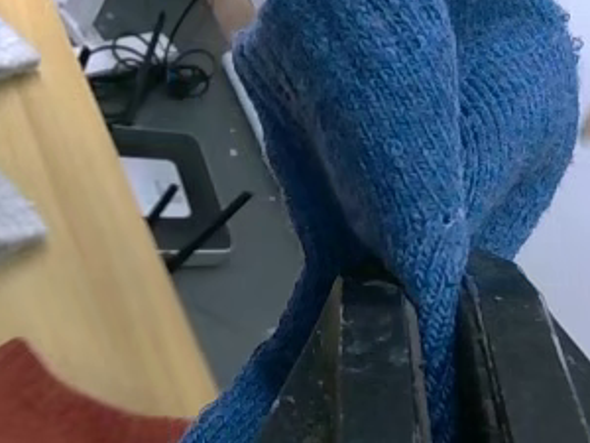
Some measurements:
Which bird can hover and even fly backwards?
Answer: The hummingbird
What's the z-distance of the point at (x=61, y=254) from the camera in centimeters? Return JSON.
Answer: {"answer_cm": 28.4}
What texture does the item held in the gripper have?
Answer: Ribbed knit
How far does the camera sit from the point at (x=297, y=319) in centimeters? Return JSON.
Answer: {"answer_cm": 10.1}
Compute the depth of the blue knit sock seen at (x=404, y=148) in camera coordinates. Use centimeters. Return JSON.
Answer: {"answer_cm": 8.5}
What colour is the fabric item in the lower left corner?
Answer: Rusty red
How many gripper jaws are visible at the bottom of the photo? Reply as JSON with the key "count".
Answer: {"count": 2}
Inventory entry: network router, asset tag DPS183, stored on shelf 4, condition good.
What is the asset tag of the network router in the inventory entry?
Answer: The network router's asset tag is DPS183.
